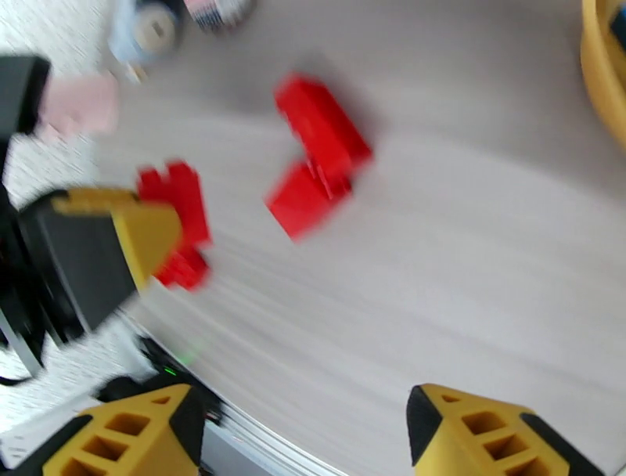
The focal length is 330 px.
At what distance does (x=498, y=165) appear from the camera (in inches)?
5.99

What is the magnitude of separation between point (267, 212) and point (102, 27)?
0.521m

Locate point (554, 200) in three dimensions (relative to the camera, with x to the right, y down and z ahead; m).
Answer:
(0.130, -0.022, 0.137)

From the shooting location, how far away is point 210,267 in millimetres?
319

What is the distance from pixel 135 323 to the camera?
51.4 centimetres

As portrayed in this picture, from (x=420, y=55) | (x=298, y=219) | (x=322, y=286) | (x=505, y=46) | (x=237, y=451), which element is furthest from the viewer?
(x=237, y=451)

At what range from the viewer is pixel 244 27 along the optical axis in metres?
0.216

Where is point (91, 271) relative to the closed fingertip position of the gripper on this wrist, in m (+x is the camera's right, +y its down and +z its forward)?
(-0.090, -0.037, 0.019)

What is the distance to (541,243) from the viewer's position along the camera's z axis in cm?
14.7

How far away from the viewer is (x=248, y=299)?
298mm

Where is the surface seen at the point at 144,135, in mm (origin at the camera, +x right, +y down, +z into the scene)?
(-196, -123, 335)

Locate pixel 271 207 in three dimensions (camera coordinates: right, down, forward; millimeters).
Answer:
(-25, -21, 207)

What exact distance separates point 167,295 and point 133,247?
1.016 ft

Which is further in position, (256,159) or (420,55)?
(256,159)

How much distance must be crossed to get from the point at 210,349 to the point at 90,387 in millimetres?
584

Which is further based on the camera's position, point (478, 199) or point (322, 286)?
point (322, 286)

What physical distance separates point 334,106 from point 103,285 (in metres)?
0.160

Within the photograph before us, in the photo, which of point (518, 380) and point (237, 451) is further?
point (237, 451)

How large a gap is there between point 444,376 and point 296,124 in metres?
0.193

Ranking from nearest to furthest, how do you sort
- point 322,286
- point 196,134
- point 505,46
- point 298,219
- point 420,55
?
point 505,46
point 420,55
point 298,219
point 322,286
point 196,134

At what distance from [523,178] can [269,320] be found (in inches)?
9.19

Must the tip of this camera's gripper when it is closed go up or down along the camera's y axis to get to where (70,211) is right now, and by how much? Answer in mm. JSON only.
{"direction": "up", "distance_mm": 60}

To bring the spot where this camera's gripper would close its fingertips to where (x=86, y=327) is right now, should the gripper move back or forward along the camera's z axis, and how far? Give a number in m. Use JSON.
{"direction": "forward", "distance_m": 0.022}

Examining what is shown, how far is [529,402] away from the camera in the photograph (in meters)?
0.168

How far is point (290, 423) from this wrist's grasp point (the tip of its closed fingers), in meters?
0.281

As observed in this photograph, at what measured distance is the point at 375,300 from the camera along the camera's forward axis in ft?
0.724

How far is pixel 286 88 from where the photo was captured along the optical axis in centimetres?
17.6
